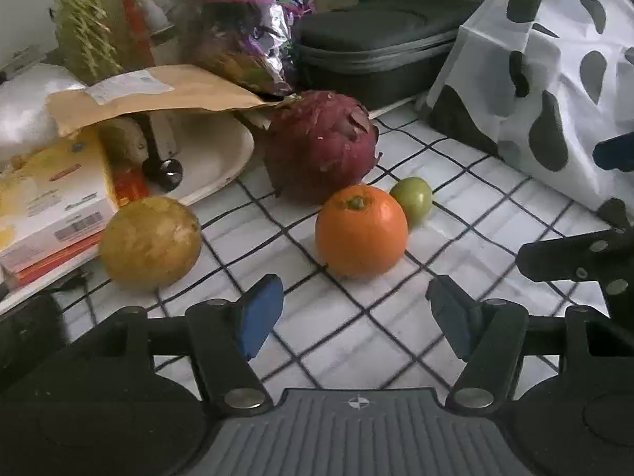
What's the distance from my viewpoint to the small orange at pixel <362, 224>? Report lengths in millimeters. 196
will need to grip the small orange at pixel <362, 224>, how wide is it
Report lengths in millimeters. 49
